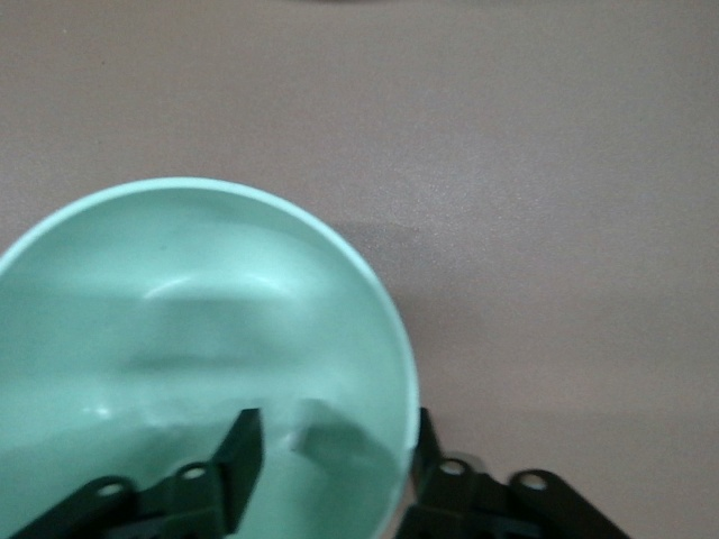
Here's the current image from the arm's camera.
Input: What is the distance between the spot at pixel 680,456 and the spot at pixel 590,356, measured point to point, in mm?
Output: 56
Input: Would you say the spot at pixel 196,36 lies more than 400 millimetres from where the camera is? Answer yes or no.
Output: no
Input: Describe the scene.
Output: A pale green bowl sits at the lower left on a plain greyish-brown surface. Two black gripper fingers reach in from the bottom edge, one over the inside of the bowl and the other just outside its rim. The rest of the surface is mostly bare, with soft shadows and a faint sheen.
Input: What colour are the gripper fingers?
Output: Black
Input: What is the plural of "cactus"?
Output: Cacti or cactuses
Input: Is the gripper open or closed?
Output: The gripper is open, with its two fingers apart on either side of the bowl's rim.
